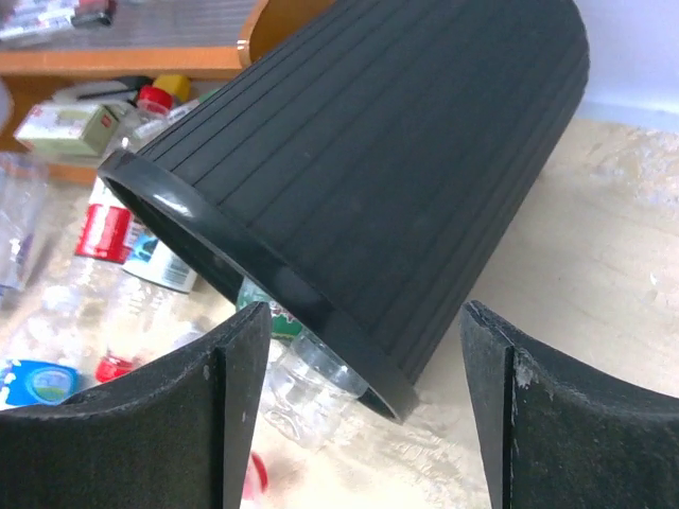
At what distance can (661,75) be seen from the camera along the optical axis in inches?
14.71

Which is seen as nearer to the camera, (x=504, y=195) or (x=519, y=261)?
(x=504, y=195)

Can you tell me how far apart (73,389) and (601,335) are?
477 mm

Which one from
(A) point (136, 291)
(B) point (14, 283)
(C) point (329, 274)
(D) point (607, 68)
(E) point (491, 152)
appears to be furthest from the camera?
(B) point (14, 283)

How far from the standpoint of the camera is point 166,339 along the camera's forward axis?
0.455 metres

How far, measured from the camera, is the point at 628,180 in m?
0.374

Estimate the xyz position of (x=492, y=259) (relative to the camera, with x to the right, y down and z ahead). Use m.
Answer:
(0.131, 0.004, 0.383)

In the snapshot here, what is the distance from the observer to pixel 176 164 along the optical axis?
20.0 centimetres

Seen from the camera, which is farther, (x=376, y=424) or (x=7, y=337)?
(x=7, y=337)

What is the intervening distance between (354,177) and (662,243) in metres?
0.283

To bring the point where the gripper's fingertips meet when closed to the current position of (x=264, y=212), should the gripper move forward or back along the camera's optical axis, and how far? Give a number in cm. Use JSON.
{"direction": "forward", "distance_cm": 4.2}

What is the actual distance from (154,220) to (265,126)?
5.89 inches

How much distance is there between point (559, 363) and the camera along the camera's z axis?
0.294 feet

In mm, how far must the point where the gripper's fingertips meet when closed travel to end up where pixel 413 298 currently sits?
72

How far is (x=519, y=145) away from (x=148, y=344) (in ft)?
1.262

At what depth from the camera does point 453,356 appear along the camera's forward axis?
0.358m

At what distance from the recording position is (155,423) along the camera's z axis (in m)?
0.072

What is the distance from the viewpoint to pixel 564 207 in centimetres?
38.2

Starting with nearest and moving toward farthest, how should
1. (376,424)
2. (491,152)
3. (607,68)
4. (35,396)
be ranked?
1. (491,152)
2. (376,424)
3. (607,68)
4. (35,396)

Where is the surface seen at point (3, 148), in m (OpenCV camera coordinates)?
(-0.457, -0.144, 0.651)

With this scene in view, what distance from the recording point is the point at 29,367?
438 millimetres

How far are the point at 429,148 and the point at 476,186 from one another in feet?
0.116

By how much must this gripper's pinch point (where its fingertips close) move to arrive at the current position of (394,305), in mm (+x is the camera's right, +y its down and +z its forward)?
(17, 6, 59)

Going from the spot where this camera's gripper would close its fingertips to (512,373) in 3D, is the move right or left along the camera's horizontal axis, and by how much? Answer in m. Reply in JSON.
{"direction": "right", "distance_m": 0.028}

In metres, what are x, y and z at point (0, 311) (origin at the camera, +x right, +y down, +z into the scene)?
(-0.391, 0.066, 0.549)

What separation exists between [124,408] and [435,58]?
0.232 meters

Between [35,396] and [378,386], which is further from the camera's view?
[35,396]
